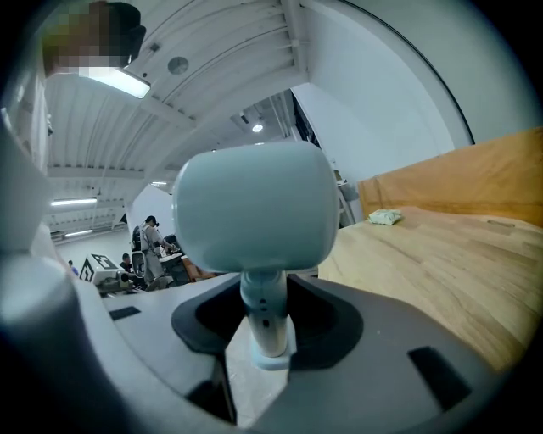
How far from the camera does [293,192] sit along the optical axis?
0.05 meters

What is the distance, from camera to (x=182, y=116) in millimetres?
1501

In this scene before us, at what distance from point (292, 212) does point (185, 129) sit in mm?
2605

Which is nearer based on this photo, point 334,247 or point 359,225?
point 334,247

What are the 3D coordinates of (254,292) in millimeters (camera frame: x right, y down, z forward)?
(-9, 47, 68)

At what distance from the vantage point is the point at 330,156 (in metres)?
2.21

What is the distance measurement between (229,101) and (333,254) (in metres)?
2.36

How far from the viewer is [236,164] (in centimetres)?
5.7

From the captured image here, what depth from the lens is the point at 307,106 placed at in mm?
2136

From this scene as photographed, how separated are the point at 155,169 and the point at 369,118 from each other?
3.56 metres

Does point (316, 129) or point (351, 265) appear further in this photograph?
point (316, 129)

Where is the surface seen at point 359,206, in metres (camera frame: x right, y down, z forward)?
(1.091, -0.072, 1.383)

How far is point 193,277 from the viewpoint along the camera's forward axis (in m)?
1.75

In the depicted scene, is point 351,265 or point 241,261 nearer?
point 241,261

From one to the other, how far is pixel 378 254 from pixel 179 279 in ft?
10.56

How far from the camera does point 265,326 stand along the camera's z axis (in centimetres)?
7.7

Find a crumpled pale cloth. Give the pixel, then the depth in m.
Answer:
(387, 218), 0.530 m

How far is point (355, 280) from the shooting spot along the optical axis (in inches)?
12.18
